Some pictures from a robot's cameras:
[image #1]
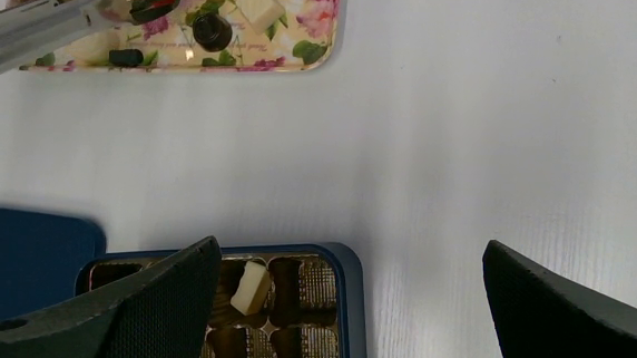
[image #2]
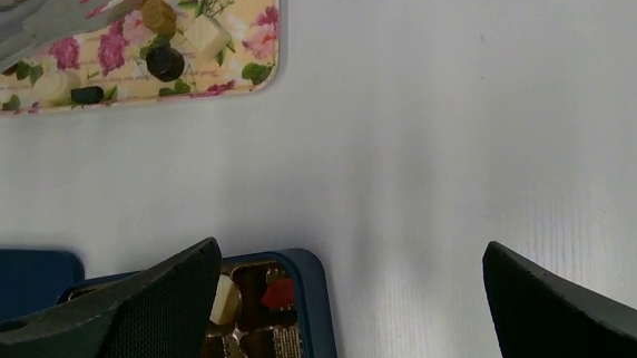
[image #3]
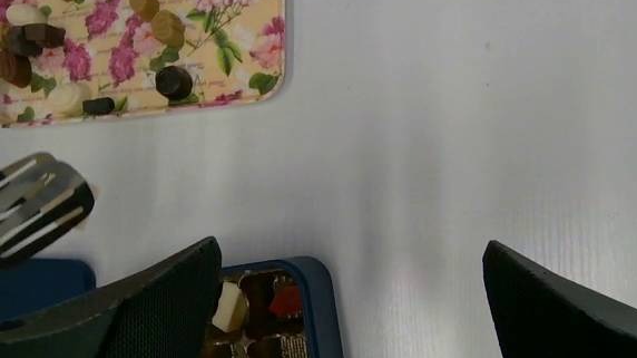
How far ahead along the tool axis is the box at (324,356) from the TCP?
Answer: 2 cm
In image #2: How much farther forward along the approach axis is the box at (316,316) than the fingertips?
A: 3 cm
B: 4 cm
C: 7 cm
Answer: B
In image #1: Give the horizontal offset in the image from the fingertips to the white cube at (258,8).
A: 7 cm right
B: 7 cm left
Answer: B
